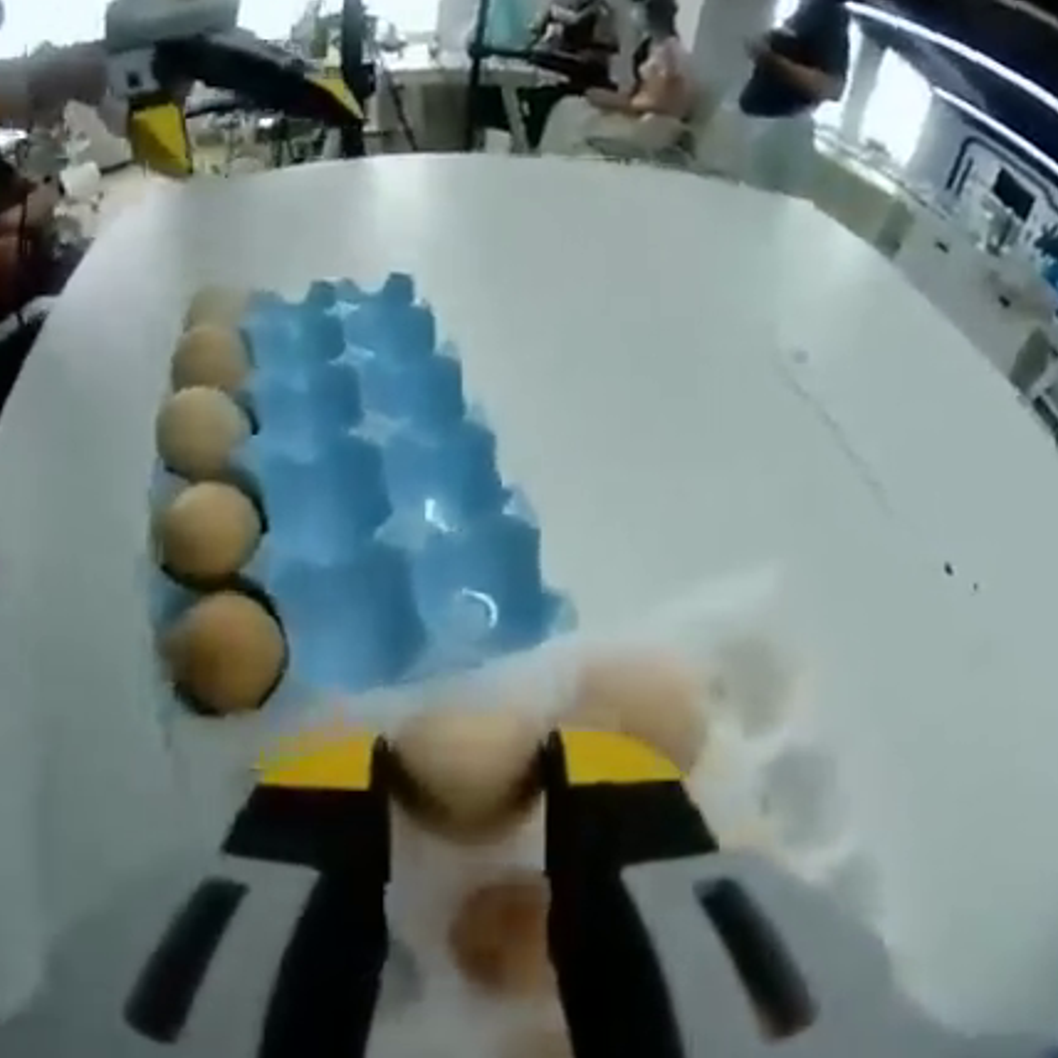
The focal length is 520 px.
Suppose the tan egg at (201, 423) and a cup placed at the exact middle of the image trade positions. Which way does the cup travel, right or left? left
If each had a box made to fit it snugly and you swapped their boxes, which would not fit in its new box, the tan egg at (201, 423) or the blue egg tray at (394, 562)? the blue egg tray
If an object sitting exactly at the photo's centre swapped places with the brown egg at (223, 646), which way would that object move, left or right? left
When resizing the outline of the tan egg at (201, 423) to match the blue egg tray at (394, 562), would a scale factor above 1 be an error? no
